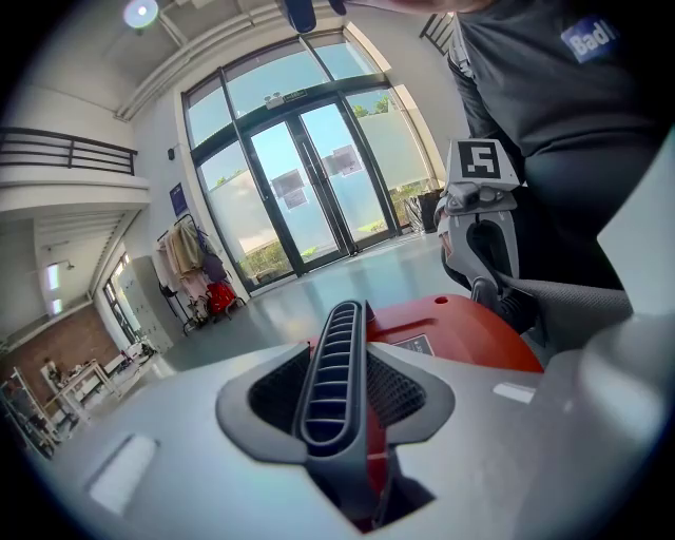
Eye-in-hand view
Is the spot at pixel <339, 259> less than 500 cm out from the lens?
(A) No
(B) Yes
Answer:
(B)
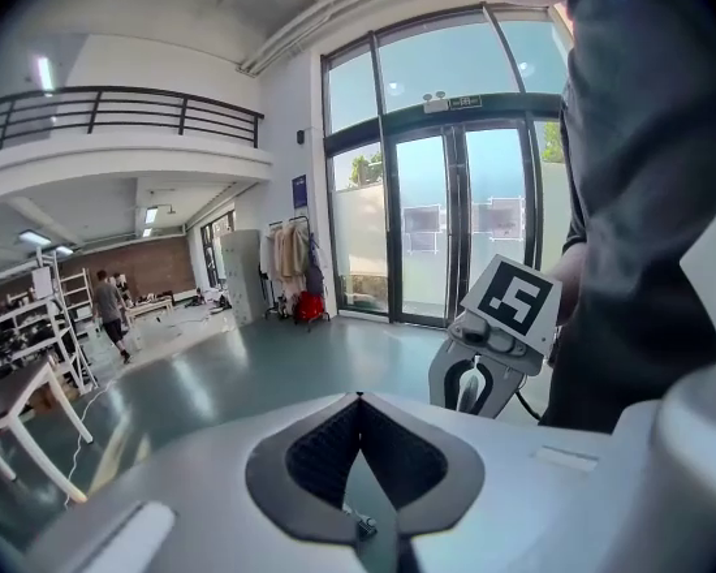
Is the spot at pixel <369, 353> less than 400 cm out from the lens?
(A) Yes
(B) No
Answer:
(A)
